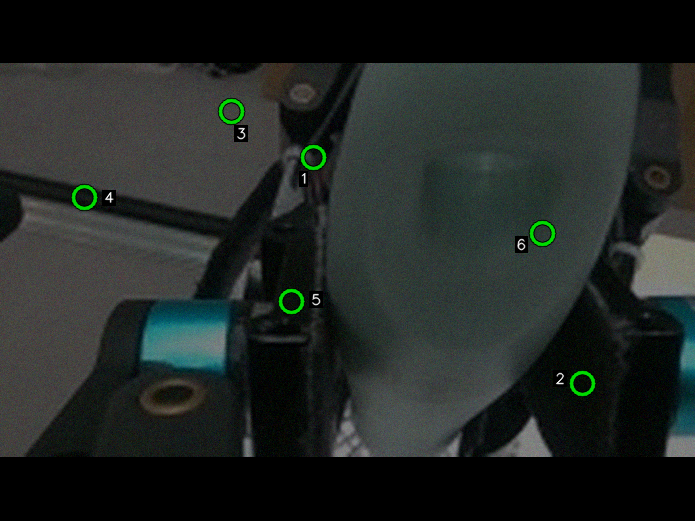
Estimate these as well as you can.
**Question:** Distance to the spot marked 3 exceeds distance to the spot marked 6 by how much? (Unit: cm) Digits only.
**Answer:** 198.9

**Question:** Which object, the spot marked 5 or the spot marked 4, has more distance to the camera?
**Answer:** spot marked 4

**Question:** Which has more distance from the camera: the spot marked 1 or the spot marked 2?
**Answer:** spot marked 1

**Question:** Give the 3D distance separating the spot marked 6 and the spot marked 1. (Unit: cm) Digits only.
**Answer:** 10.2

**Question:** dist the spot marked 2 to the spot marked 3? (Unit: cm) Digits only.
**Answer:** 204.8

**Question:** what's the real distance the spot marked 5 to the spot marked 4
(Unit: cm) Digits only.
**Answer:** 160.3

